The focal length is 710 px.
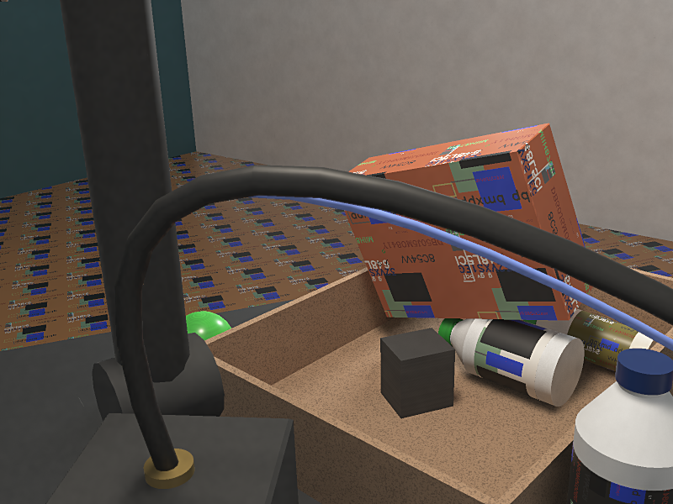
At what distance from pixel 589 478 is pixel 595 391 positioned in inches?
9.95

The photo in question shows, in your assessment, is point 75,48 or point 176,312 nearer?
point 75,48

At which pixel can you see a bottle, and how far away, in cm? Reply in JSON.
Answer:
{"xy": [518, 355], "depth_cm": 61.6}

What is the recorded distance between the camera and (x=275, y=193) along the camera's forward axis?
0.23 meters

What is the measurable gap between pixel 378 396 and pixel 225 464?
0.34 meters

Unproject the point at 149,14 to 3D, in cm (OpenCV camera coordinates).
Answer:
(-8.9, -11.3, 33.6)

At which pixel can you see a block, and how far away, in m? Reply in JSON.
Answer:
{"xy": [417, 372], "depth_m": 0.604}

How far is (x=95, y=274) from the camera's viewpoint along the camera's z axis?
266.9 centimetres

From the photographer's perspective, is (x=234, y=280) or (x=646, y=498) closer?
(x=646, y=498)

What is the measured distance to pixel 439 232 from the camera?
0.902 ft

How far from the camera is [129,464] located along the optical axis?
323mm

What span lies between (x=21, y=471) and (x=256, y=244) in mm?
2369

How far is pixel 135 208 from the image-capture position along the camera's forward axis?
0.35 metres

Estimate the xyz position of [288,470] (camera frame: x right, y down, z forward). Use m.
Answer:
(-0.023, 0.105, 0.340)

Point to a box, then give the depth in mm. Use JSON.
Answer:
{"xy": [453, 273], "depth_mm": 645}

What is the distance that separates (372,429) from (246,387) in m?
0.12

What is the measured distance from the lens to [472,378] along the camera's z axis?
26.48 inches

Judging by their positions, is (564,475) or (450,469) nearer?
(564,475)

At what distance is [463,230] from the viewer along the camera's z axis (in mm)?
226

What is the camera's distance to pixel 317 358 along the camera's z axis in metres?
0.71
